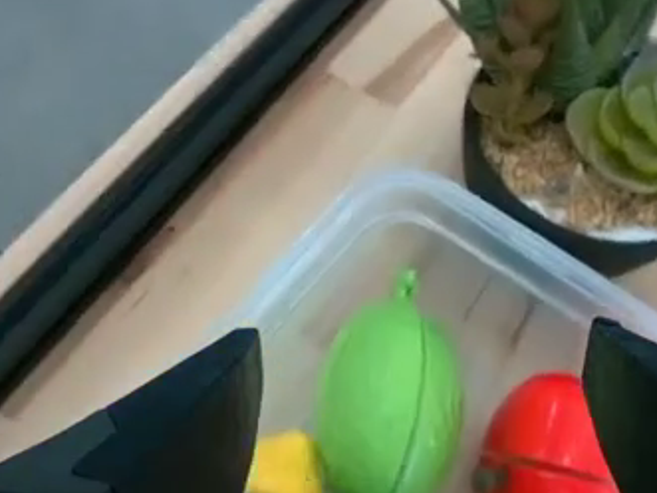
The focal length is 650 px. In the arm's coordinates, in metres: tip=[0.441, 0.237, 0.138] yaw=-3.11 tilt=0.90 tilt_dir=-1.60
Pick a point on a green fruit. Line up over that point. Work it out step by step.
Green fruit: pixel (390, 404)
Spot straight below the gripper: (374, 473)
Gap right in the picture ≈ 0.005 m
Gap up in the picture ≈ 0.019 m
Picture right, in the arm's axes = (cos(yaw), sin(yaw)) = (cos(-3.11), sin(-3.11)) = (-1.000, -0.032)
Picture up, in the arm's axes = (-sin(yaw), cos(yaw)) = (0.032, -1.000)
Move = gap right × picture right + gap up × picture up = 0.005 × (-1.000, -0.032) + 0.019 × (0.032, -1.000) = (-0.004, -0.019) m
Target = tip + move = (0.441, 0.237) + (-0.004, -0.019) = (0.437, 0.218) m
Distance to move = √((-0.004)² + (-0.019)²) = 0.019 m
Lined up to begin with (within 0.02 m)? 0.019 < 0.02, so yes
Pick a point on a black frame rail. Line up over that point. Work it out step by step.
Black frame rail: pixel (116, 215)
Spot straight below the gripper: (374, 473)
Gap right in the picture ≈ -0.098 m
Gap up in the picture ≈ 0.099 m
Picture right, in the arm's axes = (cos(yaw), sin(yaw)) = (cos(-3.11), sin(-3.11)) = (-1.000, -0.032)
Picture up, in the arm's axes = (-sin(yaw), cos(yaw)) = (0.032, -1.000)
Move = gap right × picture right + gap up × picture up = -0.098 × (-1.000, -0.032) + 0.099 × (0.032, -1.000) = (0.101, -0.096) m
Target = tip + move = (0.441, 0.237) + (0.101, -0.096) = (0.542, 0.141) m
Distance to move = √(0.101² + (-0.096)²) = 0.139 m
Lined up to begin with (within 0.02 m)? 0.139 ≥ 0.02, so no
